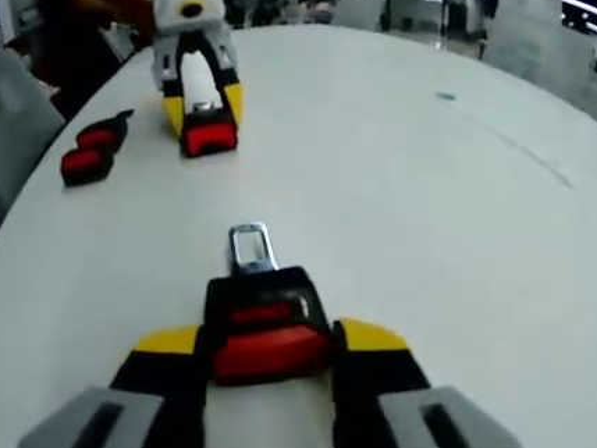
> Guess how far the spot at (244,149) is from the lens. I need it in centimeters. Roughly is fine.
26 centimeters.
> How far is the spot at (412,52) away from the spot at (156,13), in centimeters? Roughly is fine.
81 centimeters.
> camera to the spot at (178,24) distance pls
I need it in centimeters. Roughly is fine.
23 centimeters.
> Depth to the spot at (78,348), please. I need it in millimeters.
111 millimeters.
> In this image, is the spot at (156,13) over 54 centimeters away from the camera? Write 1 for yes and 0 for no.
0
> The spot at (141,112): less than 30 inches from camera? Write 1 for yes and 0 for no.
1
